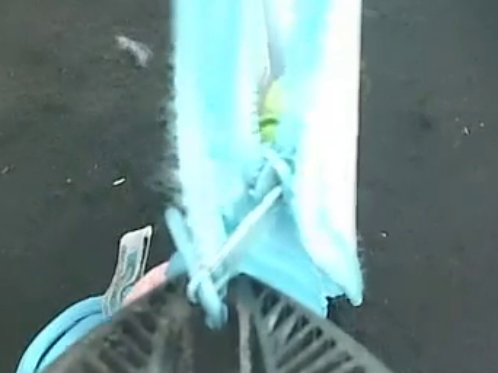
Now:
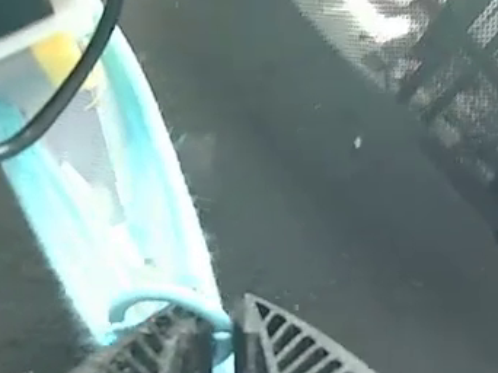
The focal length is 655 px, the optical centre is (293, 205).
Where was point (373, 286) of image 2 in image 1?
out of view
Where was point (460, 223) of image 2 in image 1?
out of view
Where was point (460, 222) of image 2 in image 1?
out of view
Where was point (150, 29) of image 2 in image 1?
out of view
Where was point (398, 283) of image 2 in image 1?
out of view
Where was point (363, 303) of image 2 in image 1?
out of view
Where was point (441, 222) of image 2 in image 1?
out of view
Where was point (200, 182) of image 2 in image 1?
out of view
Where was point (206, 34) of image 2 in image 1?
out of view
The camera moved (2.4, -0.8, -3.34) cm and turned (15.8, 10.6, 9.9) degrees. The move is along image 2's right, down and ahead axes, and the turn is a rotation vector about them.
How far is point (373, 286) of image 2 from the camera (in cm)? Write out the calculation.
Same point in image 1: out of view, so can't triangulate
Estimated depth ≈ 43.2 cm
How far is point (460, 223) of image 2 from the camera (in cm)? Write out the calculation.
Same point in image 1: out of view, so can't triangulate
Estimated depth ≈ 49.9 cm
